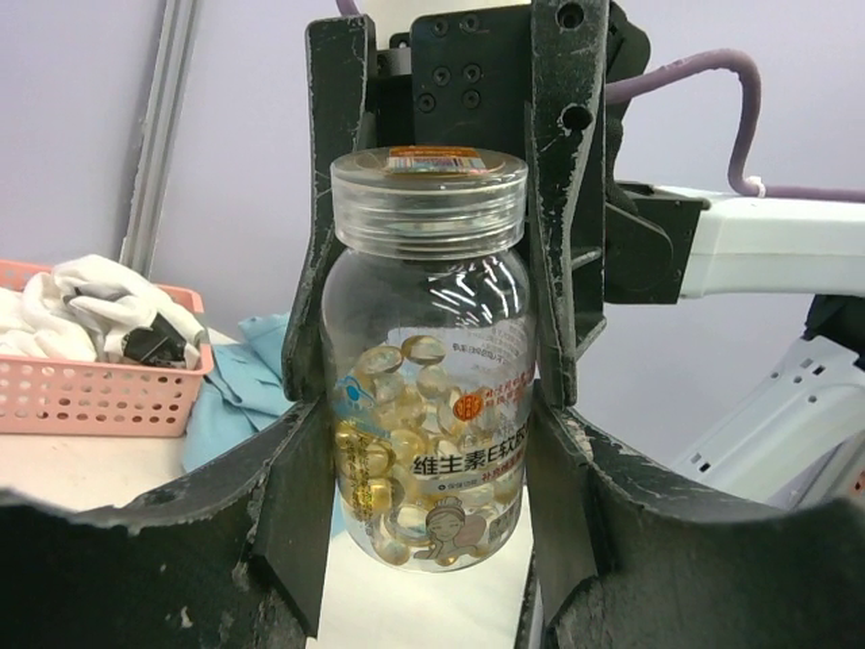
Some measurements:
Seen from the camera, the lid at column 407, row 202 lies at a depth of 3.7 in.
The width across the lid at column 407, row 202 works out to 1.5 in.
